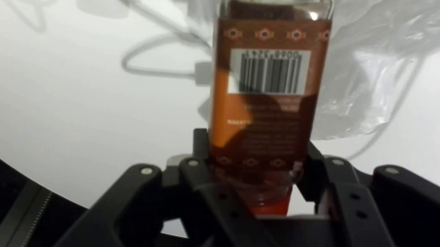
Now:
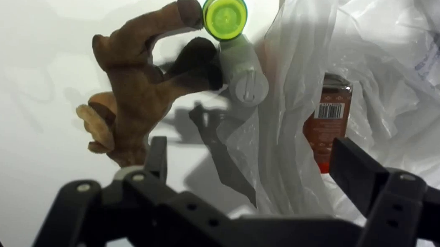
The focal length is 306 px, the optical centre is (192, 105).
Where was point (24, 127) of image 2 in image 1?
out of view
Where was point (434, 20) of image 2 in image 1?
out of view
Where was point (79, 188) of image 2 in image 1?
on the gripper
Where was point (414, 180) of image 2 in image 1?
on the gripper
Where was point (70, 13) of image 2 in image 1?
out of view
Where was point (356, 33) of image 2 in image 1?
out of view
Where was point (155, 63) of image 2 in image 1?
out of view
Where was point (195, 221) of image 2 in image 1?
on the gripper
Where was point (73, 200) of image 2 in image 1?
on the gripper
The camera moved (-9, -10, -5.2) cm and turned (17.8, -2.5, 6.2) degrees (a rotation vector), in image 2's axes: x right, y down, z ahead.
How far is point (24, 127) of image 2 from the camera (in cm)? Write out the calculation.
Same point in image 1: out of view, so can't triangulate
Estimated depth ≈ 41.6 cm
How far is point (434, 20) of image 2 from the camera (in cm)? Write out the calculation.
Same point in image 1: out of view, so can't triangulate
Estimated depth ≈ 30.8 cm
